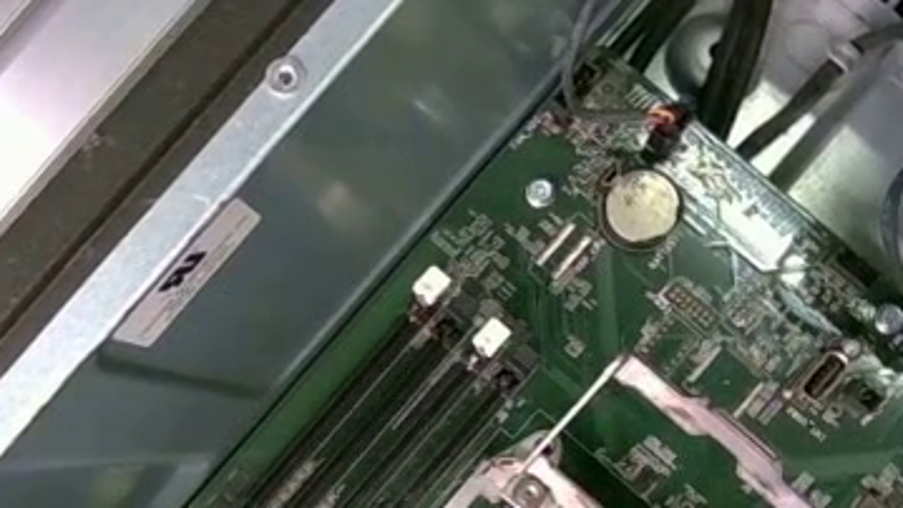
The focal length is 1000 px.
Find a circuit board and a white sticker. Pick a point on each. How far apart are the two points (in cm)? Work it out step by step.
Circuit board: at (587, 333), depth ≈ 27.2 cm
White sticker: at (152, 330), depth ≈ 16.8 cm
Gap in the image plane ≈ 8.4 cm
Depth gap = 27.2 - 16.8 = 10.4 cm
Straight-line distance = √(gap in the image plane² + depth gap²) = √(8.4² + 10.4²) = 13.4 cm
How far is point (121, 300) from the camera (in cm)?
12.6
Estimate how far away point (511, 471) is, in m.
0.27
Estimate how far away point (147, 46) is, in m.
0.30
